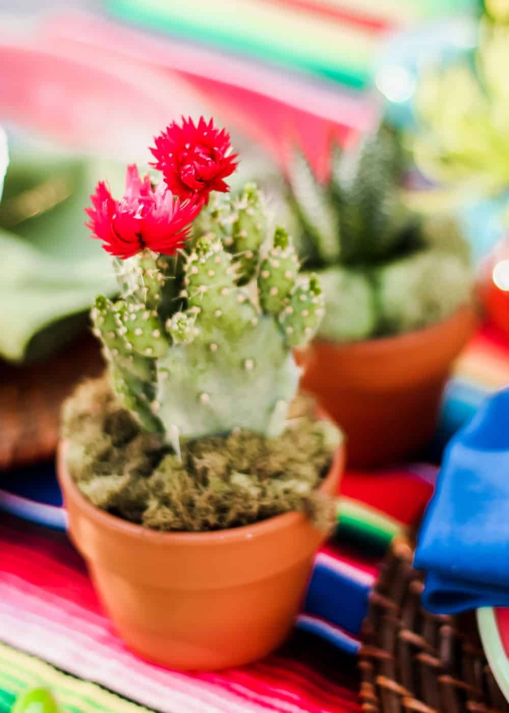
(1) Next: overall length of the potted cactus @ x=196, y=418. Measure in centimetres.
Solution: approximately 16.0cm
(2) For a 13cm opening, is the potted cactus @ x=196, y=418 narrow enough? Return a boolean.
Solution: true
